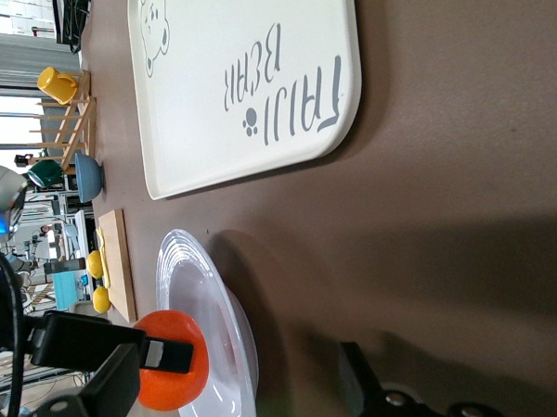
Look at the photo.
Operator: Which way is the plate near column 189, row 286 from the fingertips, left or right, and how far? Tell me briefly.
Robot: About 6.0 centimetres to the left.
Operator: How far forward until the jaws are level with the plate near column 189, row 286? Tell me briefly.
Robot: Something like 19.0 centimetres.
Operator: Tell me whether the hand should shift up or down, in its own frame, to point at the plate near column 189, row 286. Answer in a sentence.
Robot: You'd move down.
